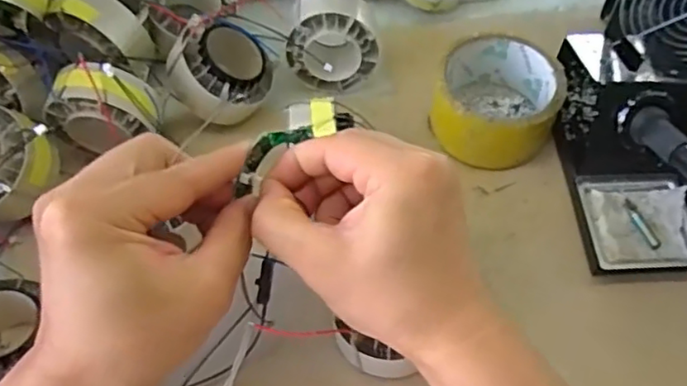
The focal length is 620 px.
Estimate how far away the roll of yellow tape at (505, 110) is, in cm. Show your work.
Endpoints: (430, 102), (563, 102)
Real size ≈ 9.1 cm
Size in pixels = 563 - 430 = 133 px
Distance = focal length * real size / size in pixels = 620 * 9.1 / 133 = 42.4 cm
